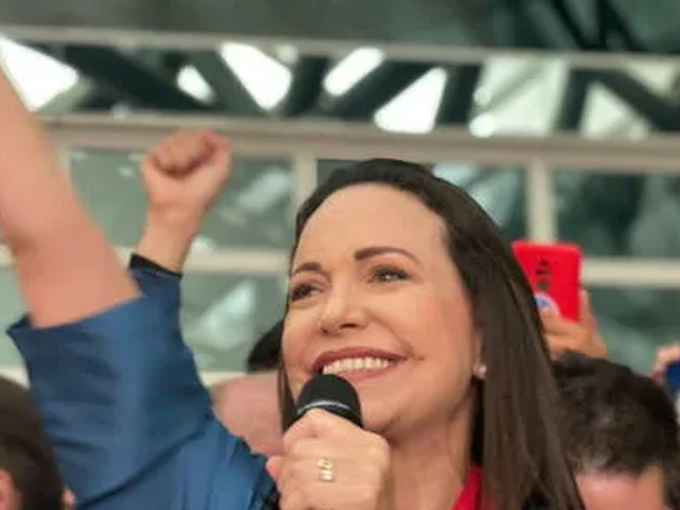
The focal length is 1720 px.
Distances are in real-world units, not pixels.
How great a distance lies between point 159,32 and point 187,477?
7.10 m

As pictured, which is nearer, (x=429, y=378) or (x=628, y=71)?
(x=429, y=378)

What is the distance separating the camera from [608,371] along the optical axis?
8.73 ft

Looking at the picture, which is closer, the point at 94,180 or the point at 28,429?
the point at 28,429

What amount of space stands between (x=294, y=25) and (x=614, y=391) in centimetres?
618

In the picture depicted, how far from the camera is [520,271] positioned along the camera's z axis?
1888 mm

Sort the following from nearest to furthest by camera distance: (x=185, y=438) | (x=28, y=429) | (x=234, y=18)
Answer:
(x=185, y=438)
(x=28, y=429)
(x=234, y=18)

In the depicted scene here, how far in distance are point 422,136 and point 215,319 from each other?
1.65 metres

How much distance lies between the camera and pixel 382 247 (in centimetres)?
178

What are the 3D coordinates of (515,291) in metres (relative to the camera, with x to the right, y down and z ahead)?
(0.19, 0.04, 1.87)

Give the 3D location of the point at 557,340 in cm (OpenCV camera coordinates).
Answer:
(36, 14, 285)

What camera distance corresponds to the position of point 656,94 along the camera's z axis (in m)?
9.43

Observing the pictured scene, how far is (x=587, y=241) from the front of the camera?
9559 mm

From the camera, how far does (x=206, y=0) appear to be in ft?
27.8

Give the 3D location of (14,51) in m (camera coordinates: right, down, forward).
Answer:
(-1.63, -1.01, 8.57)

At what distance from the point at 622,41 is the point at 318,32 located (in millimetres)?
1607

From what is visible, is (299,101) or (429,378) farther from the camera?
(299,101)

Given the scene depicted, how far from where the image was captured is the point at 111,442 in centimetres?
162

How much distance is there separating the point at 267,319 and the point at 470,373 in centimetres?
681

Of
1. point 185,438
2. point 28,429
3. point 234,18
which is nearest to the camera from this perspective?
point 185,438

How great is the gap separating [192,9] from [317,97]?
0.90 metres

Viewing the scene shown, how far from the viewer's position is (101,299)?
64.1 inches

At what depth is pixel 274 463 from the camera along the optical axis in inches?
68.0
